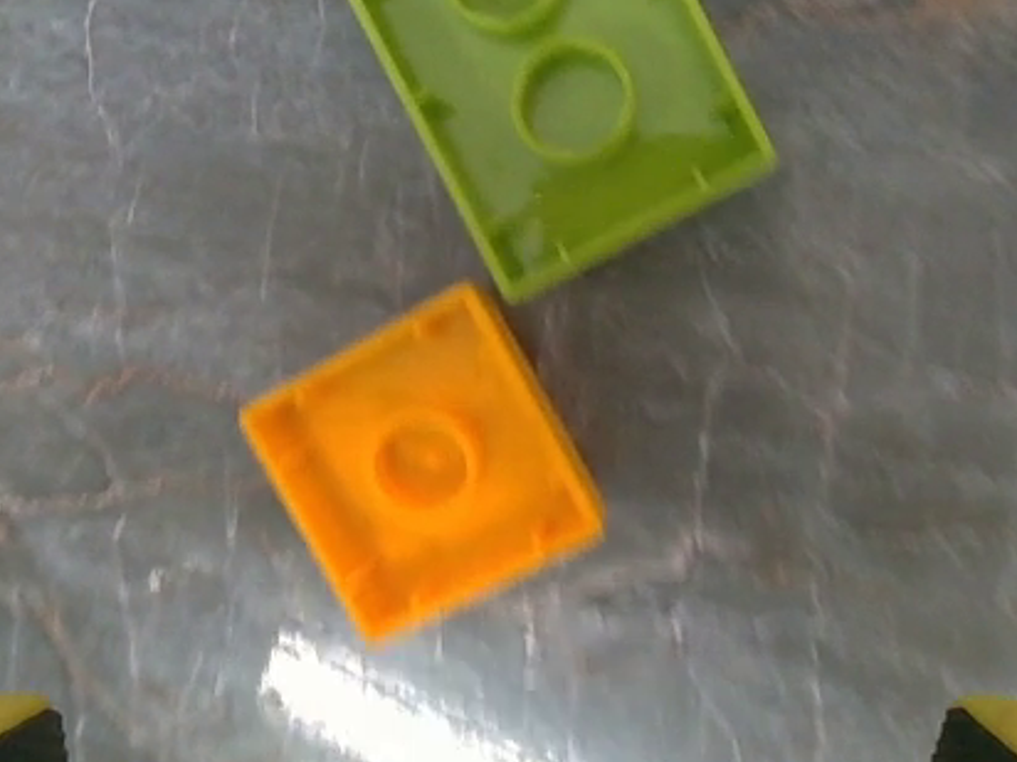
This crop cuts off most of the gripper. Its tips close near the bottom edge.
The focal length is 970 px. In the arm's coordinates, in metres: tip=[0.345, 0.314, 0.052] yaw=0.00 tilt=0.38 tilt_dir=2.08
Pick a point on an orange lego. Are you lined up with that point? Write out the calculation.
Orange lego: at (423, 457)
Spot straight below the gripper: (543, 621)
Error right in the image ≈ -0.013 m
Error up in the image ≈ 0.024 m
Image right, in the arm's axes = (cos(yaw), sin(yaw)) = (cos(0.00), sin(0.00)) = (1.000, 0.000)
Image up, in the arm's axes = (-sin(yaw), cos(yaw)) = (0.000, 1.000)
Move = error right × image right + error up × image up = -0.013 × (1.000, 0.000) + 0.024 × (0.000, 1.000) = (-0.013, 0.024) m
Goal = tip + move = (0.345, 0.314) + (-0.013, 0.024) = (0.332, 0.338) m
Distance to move = √((-0.013)² + 0.024²) = 0.027 m
Lined up (within 0.02 m)? 0.027 ≥ 0.02, so no
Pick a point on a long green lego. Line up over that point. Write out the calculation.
Long green lego: at (507, 16)
Spot straight below the gripper: (543, 621)
Error right in the image ≈ -0.003 m
Error up in the image ≈ 0.073 m
Image right, in the arm's axes = (cos(yaw), sin(yaw)) = (cos(0.00), sin(0.00)) = (1.000, 0.000)
Image up, in the arm's axes = (-sin(yaw), cos(yaw)) = (0.000, 1.000)
Move = error right × image right + error up × image up = -0.003 × (1.000, 0.000) + 0.073 × (0.000, 1.000) = (-0.003, 0.073) m
Goal = tip + move = (0.345, 0.314) + (-0.003, 0.073) = (0.342, 0.387) m
Distance to move = √((-0.003)² + 0.073²) = 0.073 m
Already lined up (within 0.02 m)? 0.073 ≥ 0.02, so no
